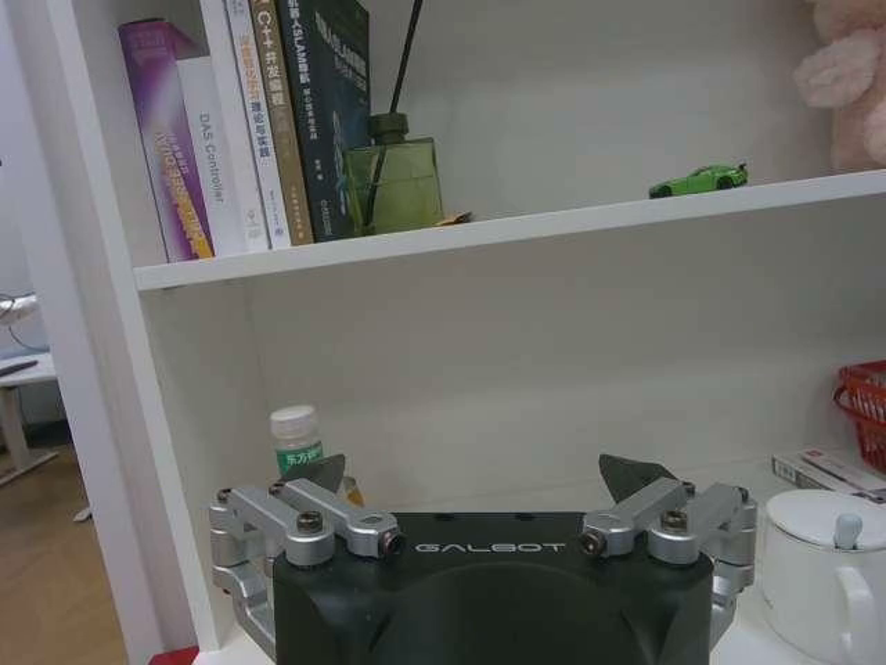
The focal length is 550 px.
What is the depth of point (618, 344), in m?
0.688
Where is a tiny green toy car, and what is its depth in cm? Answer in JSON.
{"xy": [709, 179], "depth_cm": 47.3}
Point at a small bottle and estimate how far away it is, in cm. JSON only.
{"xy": [294, 423], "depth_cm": 47.4}
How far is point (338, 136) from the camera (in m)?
0.504
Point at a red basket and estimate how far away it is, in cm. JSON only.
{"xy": [860, 395], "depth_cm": 62.6}
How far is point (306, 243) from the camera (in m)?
0.478
